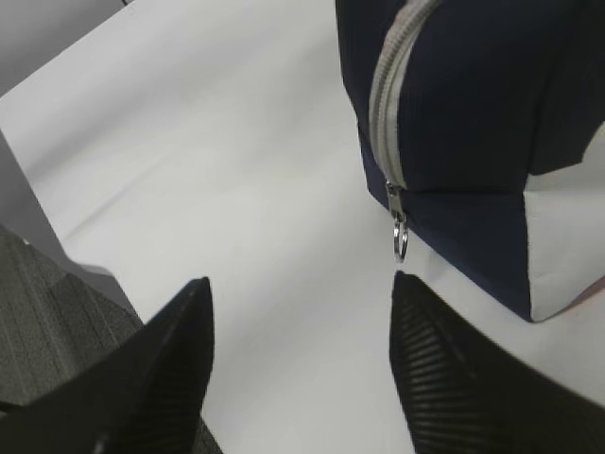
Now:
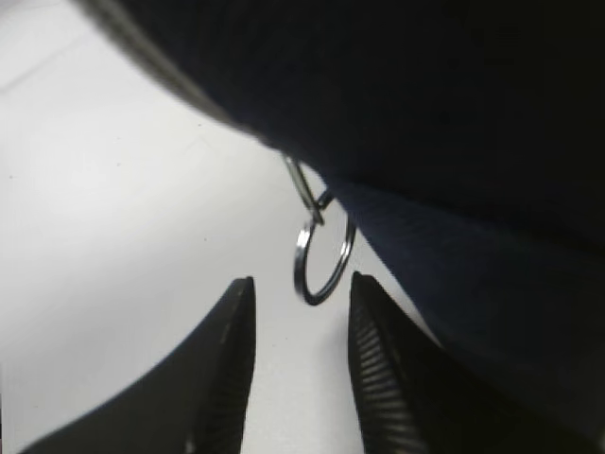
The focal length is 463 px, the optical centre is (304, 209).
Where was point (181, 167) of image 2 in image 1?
[265, 236]
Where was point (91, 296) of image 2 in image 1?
[234, 323]
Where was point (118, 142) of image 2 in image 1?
[210, 232]
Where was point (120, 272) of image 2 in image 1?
[249, 304]
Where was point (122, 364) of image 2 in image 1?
[275, 351]
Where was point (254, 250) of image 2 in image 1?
[334, 269]
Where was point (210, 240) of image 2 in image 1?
[303, 271]
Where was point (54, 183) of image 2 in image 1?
[171, 267]
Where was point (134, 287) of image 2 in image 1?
[263, 309]
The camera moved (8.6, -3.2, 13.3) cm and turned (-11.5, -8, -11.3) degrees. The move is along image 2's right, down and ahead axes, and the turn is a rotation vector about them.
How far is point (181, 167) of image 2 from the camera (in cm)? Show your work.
In image 1: (265, 236)
Lens distortion: small
Without the rotation = (265, 236) rotated by (11.5, 8, 11.3) degrees = (334, 141)
Disparity in x = 334 - 181 = 153 px
Pixels from centre = 334 - 304 = 30 px
Depth = (focal length * move right - pixels from centre * move ahead) / disparity = (463 * 8.6 - 30 * 13.3) / 153 = (3981.8 - 399) / 153 = 3582.8 / 153 = 23.4 cm
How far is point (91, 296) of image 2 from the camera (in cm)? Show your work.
In image 1: (234, 323)
Lens distortion: small
Without the rotation = (234, 323) rotated by (11.5, 8, 11.3) degrees = (289, 219)
Disparity in x = 289 - 91 = 198 px
Pixels from centre = 289 - 304 = -15 px
Depth = (focal length * move right - pixels from centre * move ahead) / disparity = (463 * 8.6 - (-15) * 13.3) / 198 = (3981.8 - (-199.5)) / 198 = 4181.3 / 198 = 21.1 cm
